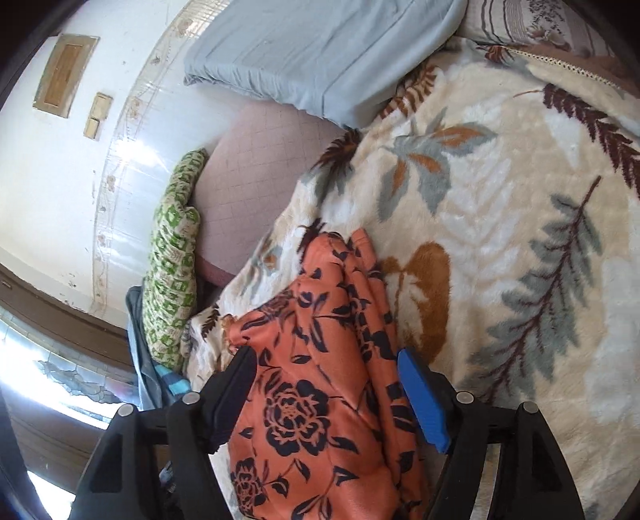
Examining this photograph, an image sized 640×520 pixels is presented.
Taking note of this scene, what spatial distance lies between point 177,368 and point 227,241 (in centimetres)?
44.7

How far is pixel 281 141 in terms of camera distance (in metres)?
0.40

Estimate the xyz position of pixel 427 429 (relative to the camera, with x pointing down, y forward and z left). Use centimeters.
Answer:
(5.1, 6.8, -3.6)

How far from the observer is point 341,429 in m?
0.14

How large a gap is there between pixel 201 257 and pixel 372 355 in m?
0.53

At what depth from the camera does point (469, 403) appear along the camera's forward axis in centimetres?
6.6

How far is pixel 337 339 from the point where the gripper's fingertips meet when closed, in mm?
40

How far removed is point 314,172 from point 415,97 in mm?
183

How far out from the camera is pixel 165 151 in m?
0.60

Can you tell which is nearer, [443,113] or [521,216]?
[521,216]

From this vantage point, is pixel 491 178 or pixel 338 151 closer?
pixel 491 178

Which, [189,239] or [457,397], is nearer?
[457,397]

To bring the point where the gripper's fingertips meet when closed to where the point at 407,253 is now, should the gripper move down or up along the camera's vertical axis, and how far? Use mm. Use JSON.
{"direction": "up", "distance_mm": 62}

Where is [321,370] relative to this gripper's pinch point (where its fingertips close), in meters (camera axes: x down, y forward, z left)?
(0.025, 0.035, 0.003)

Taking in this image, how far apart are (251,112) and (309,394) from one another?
0.51 m

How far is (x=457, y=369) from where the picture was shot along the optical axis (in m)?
0.14

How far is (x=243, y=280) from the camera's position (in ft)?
1.65

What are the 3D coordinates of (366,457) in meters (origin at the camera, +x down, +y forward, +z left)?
(0.106, 0.119, -0.025)

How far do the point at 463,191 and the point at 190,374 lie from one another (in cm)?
74.0

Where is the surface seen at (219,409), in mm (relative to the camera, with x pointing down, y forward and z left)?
(42, 67, 34)

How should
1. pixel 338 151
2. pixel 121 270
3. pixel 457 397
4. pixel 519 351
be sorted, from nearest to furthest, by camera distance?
1. pixel 457 397
2. pixel 519 351
3. pixel 338 151
4. pixel 121 270

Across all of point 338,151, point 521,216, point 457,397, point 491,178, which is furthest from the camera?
point 338,151

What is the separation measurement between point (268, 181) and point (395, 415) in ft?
1.49

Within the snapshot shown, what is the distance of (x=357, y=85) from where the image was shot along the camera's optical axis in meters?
0.23

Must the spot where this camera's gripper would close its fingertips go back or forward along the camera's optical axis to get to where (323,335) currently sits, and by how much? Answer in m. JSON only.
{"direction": "forward", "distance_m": 0.044}

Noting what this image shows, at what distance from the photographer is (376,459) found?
11.9cm

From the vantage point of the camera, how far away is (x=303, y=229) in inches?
13.02
